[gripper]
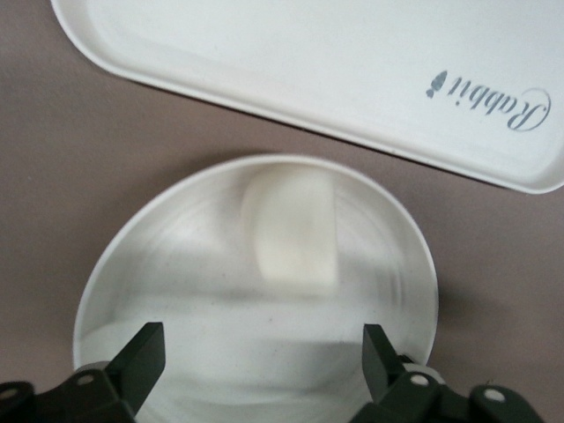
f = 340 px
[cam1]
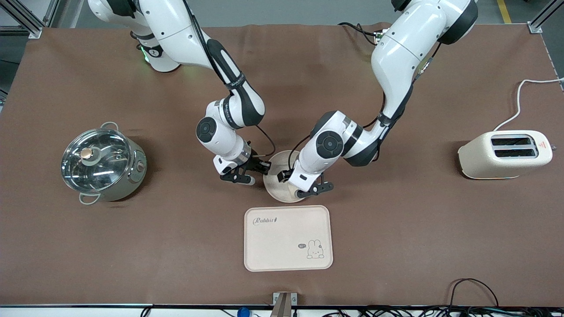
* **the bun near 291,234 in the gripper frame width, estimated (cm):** 4.9
